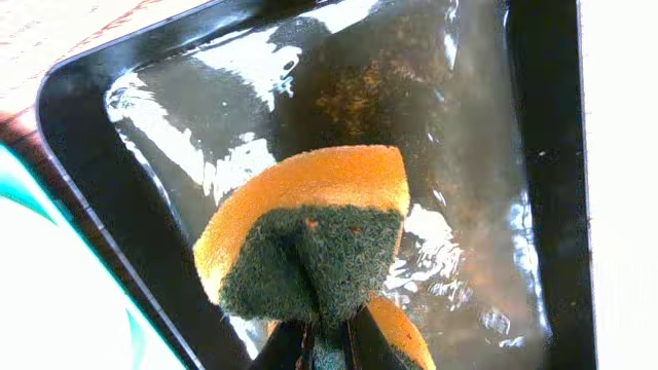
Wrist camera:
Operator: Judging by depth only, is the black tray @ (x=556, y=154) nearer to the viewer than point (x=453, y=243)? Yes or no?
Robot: yes
